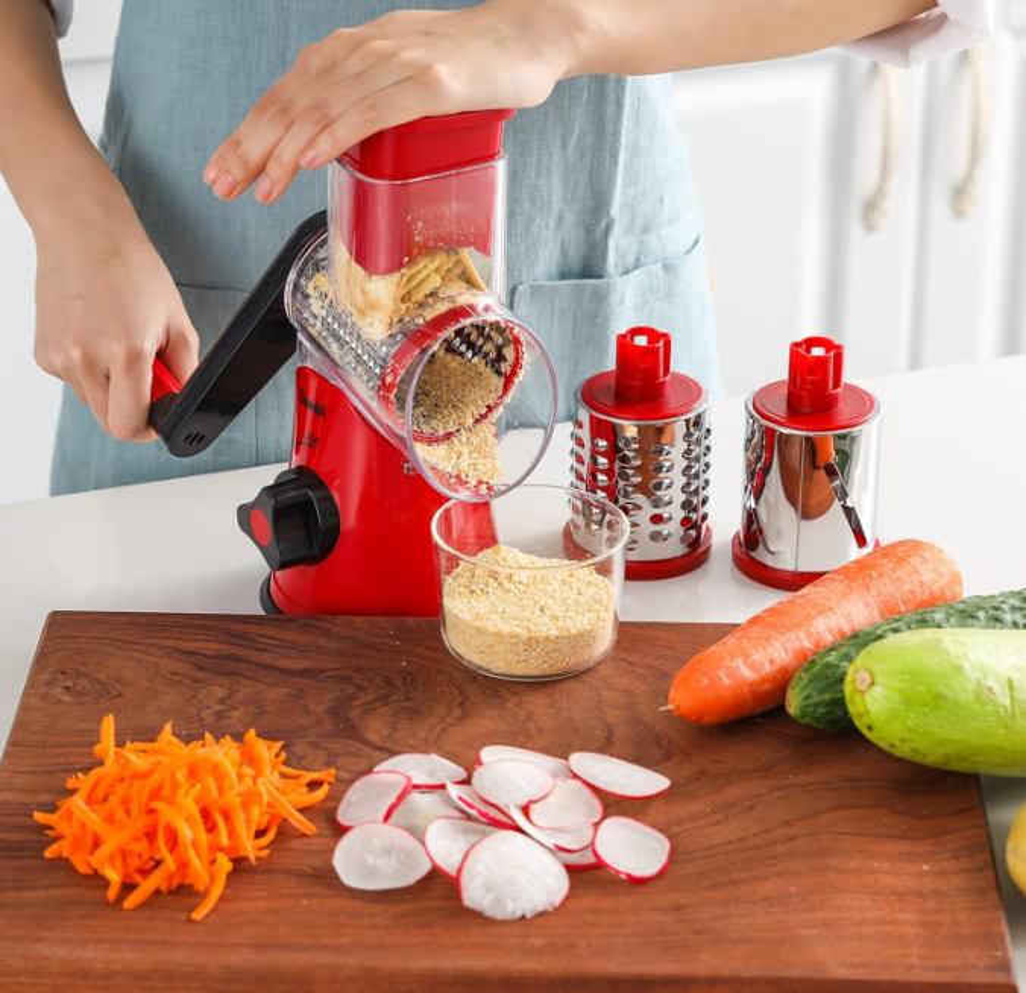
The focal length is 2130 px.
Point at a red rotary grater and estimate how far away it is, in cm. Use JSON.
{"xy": [378, 371], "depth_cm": 87.5}
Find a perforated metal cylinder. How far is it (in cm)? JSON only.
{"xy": [648, 477], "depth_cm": 101.7}
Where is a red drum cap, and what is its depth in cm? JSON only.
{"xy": [815, 392], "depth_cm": 99.7}
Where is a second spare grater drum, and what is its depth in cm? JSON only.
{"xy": [809, 471], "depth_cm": 99.7}
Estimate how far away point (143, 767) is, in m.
0.844
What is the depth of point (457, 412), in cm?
89.6
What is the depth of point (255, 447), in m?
1.202
